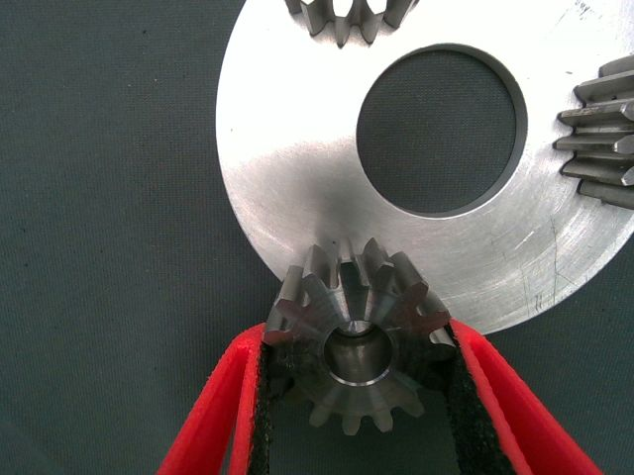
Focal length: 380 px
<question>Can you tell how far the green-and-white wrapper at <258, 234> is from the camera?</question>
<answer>I don't see any green-and-white wrapper in this image.</answer>
